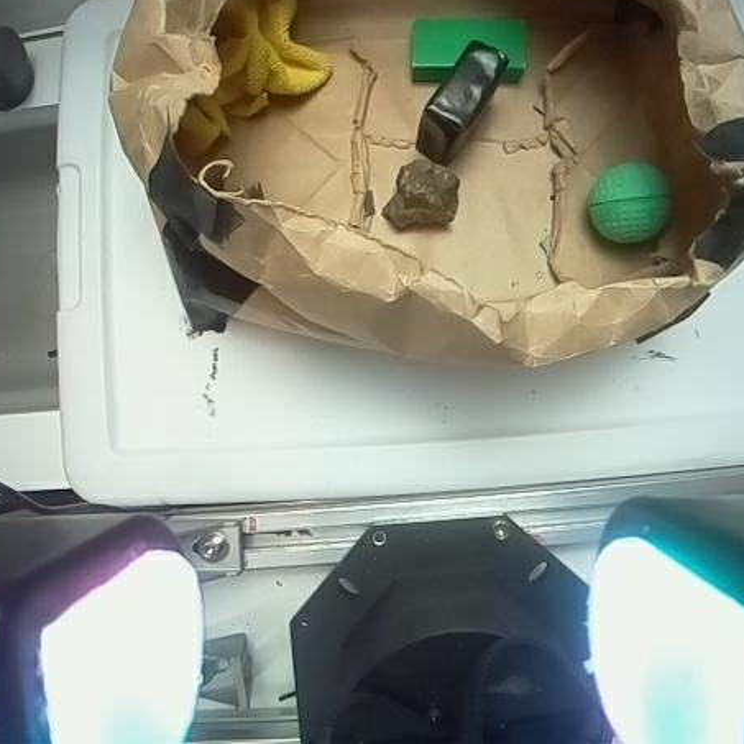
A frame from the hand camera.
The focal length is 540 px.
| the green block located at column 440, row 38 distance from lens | 288 millimeters |
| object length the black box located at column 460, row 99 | 61 millimeters |
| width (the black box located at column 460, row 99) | 23 millimeters |
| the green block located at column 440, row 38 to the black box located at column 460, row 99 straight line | 53 millimeters |
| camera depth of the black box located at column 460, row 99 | 263 millimeters |
